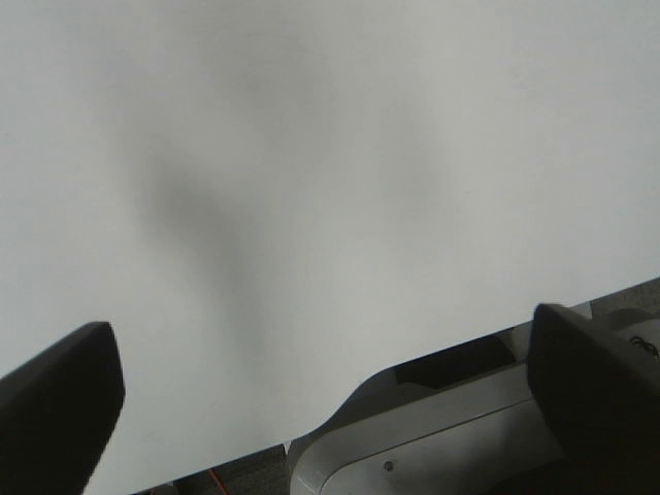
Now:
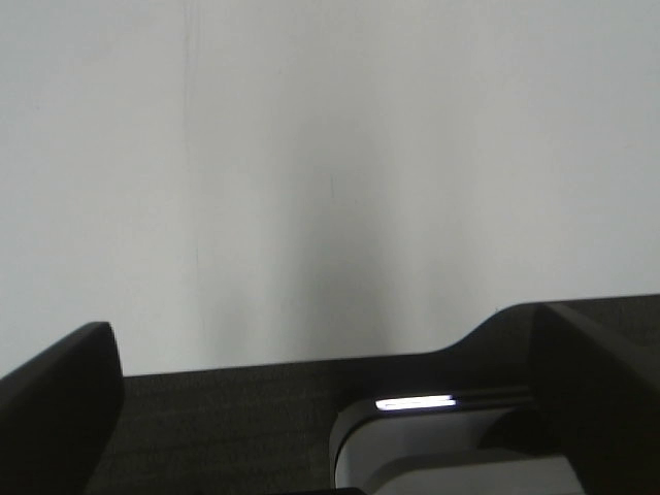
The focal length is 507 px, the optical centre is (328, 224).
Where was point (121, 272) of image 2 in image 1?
out of view
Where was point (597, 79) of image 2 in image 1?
[406, 153]
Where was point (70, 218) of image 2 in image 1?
out of view
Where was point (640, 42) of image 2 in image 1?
[447, 99]
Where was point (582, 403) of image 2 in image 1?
on the gripper
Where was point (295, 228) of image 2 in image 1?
hidden
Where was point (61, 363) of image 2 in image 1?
on the gripper
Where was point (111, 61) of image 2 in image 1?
out of view
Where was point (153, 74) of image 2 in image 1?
out of view
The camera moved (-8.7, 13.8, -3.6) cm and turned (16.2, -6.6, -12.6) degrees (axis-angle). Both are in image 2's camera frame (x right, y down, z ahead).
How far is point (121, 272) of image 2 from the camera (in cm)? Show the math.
Same point in image 1: out of view, so can't triangulate
Depth by eye ≈ 27.5 cm
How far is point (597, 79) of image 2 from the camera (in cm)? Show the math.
Same point in image 1: (406, 153)
Lens distortion: small
Without the rotation = (406, 153) rotated by (-16.2, 6.6, 12.6) degrees = (466, 322)
Shift in y = 322 - 79 = 243 px
Pixels from centre = 322 - 224 = 98 px
Depth = (focal length · move down - pixels from centre · move ahead) / shift = (507 · 13.8 - 98 · (-3.6)) / 243 = (6996.6 - (-352.8)) / 243 = 7349.4 / 243 = 30.2 cm
